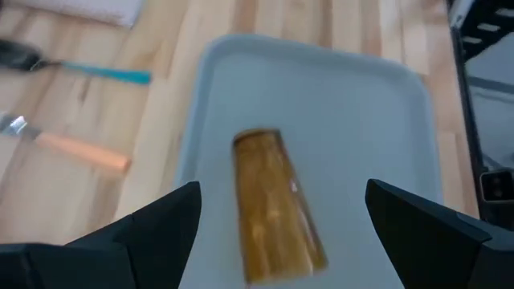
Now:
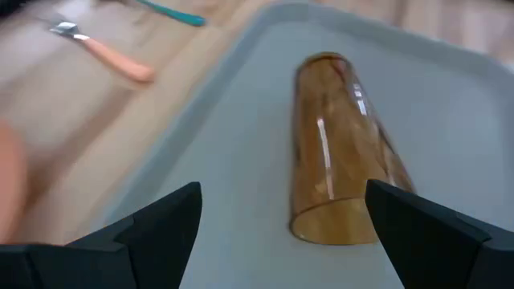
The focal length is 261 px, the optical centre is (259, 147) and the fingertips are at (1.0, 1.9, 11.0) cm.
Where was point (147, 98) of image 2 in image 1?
[131, 185]
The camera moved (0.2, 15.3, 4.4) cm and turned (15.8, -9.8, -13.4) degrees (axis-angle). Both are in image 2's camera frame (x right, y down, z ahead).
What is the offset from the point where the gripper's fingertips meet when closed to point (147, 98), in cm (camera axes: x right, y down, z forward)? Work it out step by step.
Same point in image 1: (131, 185)
Lens distortion: small
Corrected for the turn = (131, 185) rotated by (-15.8, 9.8, 13.4) degrees = (163, 231)
Shift in y = 231 - 98 = 133 px
Pixels from centre = 231 - 147 = 84 px
Depth = (focal length * move down - pixels from centre * move ahead) / shift = (261 * 15.3 - 84 * 4.4) / 133 = (3993.3 - 369.6) / 133 = 3623.7 / 133 = 27.2 cm
Right of the camera = (x - centre x) * depth / focal length = (147 - 259) * 27.2 / 261 = -11.7 cm
Down from the camera = (y - centre y) * depth / focal length = (98 - 147) * 27.2 / 261 = -5.1 cm
From the fingertips = (right, down, depth) - fingertips = (-11.7, -5.1, 27.2) - (1.0, 1.9, 11.0) = (-12.7, -7.0, 16.2) cm
Between the fingers? no
